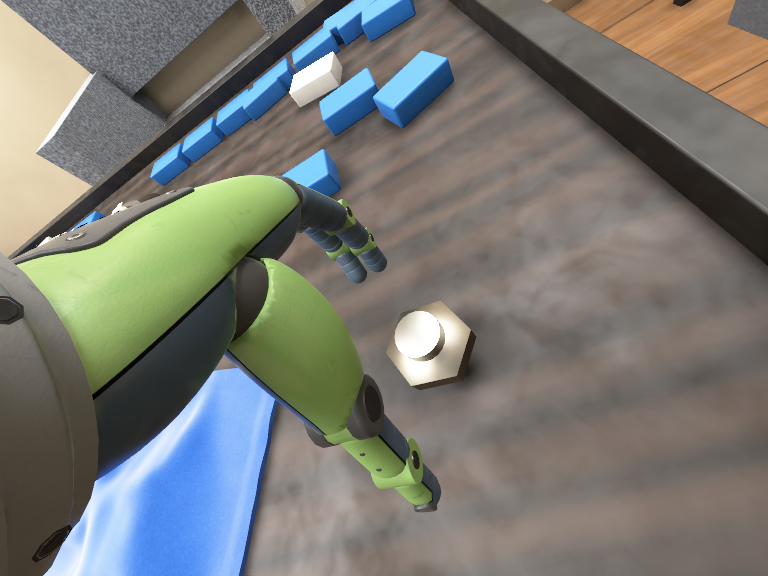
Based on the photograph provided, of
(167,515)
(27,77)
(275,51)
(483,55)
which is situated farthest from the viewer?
(27,77)

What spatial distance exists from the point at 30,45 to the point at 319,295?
183.0 centimetres

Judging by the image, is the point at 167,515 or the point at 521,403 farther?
the point at 167,515

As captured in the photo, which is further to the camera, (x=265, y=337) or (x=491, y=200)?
(x=491, y=200)

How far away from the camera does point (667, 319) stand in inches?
7.02

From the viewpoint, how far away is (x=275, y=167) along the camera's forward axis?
1.531ft

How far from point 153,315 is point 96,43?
1.617 m

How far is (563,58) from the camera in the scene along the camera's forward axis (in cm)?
25.7

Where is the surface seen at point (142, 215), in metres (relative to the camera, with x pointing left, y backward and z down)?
(0.052, -0.068, -0.015)

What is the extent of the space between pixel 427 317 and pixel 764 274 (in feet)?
0.580

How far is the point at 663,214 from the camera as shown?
0.663ft

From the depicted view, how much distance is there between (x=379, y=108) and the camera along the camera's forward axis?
1.245 feet

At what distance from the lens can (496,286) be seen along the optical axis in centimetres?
23.3

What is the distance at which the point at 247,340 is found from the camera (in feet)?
0.252

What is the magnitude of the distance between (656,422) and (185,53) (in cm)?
172.7

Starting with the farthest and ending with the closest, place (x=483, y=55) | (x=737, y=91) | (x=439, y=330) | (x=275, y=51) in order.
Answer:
(x=737, y=91), (x=275, y=51), (x=483, y=55), (x=439, y=330)

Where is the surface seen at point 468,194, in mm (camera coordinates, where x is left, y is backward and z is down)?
(-74, -281, -82)

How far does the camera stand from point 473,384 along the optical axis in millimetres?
211

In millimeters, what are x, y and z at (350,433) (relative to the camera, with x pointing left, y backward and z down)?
(11, -102, 46)

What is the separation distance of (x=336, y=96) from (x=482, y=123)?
0.207 meters

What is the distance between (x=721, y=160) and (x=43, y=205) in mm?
2370

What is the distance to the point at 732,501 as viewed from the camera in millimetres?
140

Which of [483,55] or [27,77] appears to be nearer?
[483,55]
